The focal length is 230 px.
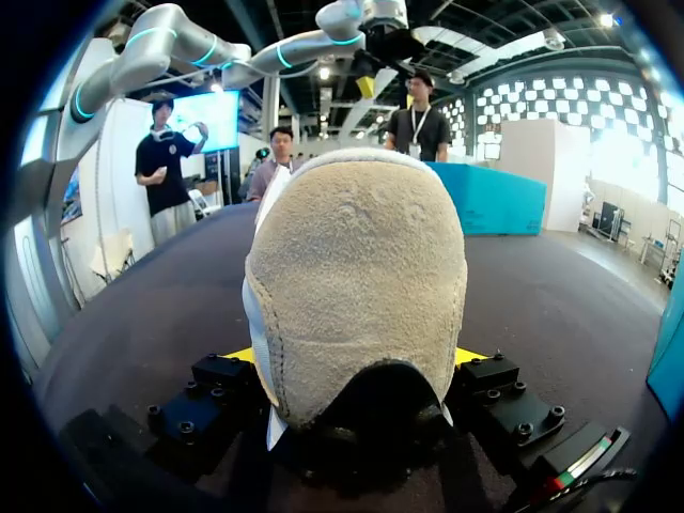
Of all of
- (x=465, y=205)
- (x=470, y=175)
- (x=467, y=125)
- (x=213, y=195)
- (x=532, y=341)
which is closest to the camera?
(x=532, y=341)

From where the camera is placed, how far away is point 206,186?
3224 millimetres

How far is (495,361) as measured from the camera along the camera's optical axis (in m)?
0.07

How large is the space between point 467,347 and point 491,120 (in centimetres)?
618.1

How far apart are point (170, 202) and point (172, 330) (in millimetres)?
1521

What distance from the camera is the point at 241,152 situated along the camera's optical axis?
4.12m

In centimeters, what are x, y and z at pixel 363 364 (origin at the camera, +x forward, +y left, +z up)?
(5.1, -0.2, -2.5)

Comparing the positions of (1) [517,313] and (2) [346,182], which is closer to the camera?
(2) [346,182]

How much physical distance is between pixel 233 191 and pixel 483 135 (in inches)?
237.47

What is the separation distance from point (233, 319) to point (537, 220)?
64.2 cm

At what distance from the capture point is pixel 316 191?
5.0cm

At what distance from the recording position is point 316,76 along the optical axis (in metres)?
4.12

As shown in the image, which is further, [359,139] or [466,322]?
[359,139]

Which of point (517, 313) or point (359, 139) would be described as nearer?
point (517, 313)

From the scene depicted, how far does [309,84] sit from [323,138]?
1689mm

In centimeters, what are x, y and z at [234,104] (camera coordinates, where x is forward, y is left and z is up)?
(154.6, 119.2, 154.7)

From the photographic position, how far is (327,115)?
17.998 ft

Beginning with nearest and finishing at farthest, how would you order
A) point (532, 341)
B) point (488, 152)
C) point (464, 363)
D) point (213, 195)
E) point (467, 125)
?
point (464, 363), point (532, 341), point (213, 195), point (488, 152), point (467, 125)

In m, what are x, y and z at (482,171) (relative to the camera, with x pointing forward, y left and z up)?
(0.351, -0.236, 0.172)

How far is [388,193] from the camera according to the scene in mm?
50

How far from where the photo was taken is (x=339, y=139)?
18.359ft

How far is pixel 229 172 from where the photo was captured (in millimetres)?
3764

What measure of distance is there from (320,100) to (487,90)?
473.6 centimetres
